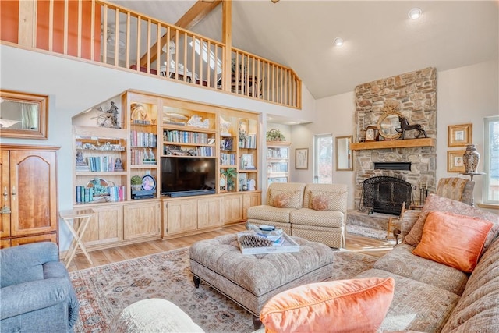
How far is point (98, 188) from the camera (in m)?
3.95
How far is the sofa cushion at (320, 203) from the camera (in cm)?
405.1
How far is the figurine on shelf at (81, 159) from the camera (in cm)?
377.9
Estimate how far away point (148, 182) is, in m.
4.32
